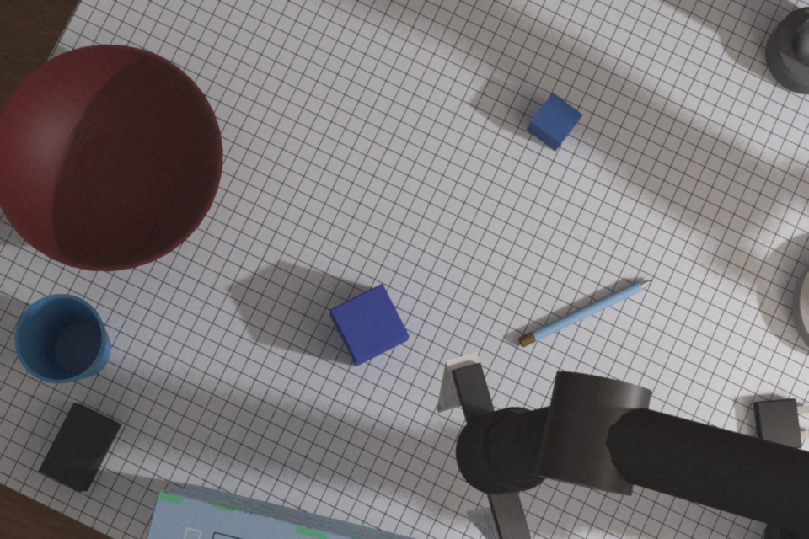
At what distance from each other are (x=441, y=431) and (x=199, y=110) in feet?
1.145

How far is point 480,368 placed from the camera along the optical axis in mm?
1110

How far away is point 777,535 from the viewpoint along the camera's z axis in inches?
51.46

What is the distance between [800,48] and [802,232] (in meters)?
0.164

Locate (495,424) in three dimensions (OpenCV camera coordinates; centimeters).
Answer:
(6.2, 10.6, 105.2)

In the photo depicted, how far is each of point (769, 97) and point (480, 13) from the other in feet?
0.898

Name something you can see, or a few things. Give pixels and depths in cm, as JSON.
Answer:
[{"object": "bowl", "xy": [108, 157], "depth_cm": 135.6}, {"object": "charger", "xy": [779, 421], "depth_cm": 134.0}]

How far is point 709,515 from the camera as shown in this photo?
1341mm

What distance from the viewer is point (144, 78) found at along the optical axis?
1.334 metres

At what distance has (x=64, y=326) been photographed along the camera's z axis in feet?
4.355

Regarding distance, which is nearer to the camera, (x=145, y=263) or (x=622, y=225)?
(x=145, y=263)

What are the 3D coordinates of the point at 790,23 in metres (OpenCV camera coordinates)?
(0.344, -0.220, 1.366)

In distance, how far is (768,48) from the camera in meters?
1.385

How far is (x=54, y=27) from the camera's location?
204.1 centimetres

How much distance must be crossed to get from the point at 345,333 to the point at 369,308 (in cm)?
3.0

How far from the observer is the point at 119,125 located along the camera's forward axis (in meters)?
1.359
